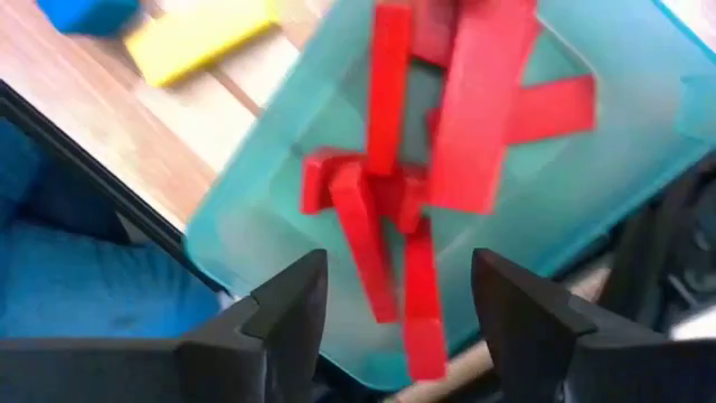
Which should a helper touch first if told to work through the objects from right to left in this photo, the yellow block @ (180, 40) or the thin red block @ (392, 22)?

the thin red block

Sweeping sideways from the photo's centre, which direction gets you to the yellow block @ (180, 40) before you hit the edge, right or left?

left

